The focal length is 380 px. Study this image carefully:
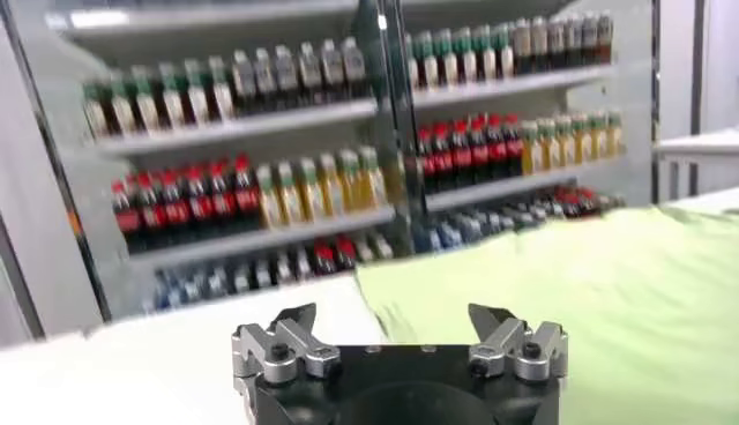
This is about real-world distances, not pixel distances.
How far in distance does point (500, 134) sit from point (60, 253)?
6.404 feet

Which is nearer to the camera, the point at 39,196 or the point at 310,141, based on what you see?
the point at 310,141

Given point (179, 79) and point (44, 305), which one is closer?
point (179, 79)

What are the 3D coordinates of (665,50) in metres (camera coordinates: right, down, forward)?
(1.692, -0.958, 2.169)

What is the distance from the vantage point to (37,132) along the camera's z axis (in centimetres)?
154.6

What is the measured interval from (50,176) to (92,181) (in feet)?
2.406

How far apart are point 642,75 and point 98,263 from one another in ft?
6.882

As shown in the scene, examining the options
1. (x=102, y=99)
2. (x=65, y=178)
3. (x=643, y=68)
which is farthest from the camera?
(x=643, y=68)

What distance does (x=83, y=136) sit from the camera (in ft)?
3.602

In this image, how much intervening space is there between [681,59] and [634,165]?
1.219 meters

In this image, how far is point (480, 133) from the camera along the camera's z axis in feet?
3.448

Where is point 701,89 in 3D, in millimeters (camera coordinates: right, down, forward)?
(2004, -772, 2290)

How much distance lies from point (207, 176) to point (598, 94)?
60.12 inches

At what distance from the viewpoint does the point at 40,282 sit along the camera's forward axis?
1.743 m

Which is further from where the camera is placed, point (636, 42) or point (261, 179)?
point (636, 42)

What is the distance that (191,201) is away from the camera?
2.981ft

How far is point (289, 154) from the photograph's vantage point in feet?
3.946

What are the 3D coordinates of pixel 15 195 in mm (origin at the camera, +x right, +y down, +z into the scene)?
(-1529, -87, 1605)

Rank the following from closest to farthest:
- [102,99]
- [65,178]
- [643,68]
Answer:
[102,99] → [65,178] → [643,68]

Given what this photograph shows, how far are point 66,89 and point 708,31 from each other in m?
3.088

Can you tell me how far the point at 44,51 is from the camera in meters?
1.015

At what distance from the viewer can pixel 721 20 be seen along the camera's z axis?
216.0 centimetres

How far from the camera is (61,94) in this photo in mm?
1042
